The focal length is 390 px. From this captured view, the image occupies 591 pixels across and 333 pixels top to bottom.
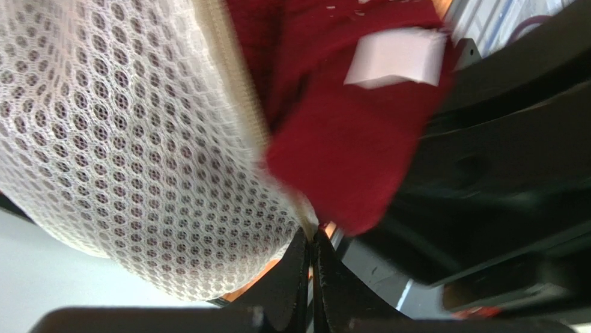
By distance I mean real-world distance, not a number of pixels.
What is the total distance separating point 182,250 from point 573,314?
117 mm

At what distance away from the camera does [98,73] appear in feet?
0.335

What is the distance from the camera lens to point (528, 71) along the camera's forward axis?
0.091 m

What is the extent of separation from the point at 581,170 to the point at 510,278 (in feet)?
0.149

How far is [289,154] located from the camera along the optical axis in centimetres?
10.8

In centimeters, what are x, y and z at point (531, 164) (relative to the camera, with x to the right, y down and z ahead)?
(4.9, 0.0, 7.8)

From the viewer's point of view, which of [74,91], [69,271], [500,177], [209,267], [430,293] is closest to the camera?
[500,177]

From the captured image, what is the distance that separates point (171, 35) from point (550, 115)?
0.291 ft

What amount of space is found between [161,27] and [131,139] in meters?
0.033

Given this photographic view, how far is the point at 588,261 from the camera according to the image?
9.4cm

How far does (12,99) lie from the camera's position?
0.344 feet

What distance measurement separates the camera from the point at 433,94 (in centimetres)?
10.4

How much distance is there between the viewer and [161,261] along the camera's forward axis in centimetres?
13.4

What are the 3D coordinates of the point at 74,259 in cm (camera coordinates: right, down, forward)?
(-9.5, 4.1, 17.0)

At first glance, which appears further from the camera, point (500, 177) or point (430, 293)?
point (430, 293)

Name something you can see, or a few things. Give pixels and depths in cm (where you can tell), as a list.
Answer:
- mesh wall [104,130]
- bra [339,139]: 10.4 cm

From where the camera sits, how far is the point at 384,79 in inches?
4.04

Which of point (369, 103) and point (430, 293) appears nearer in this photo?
point (369, 103)
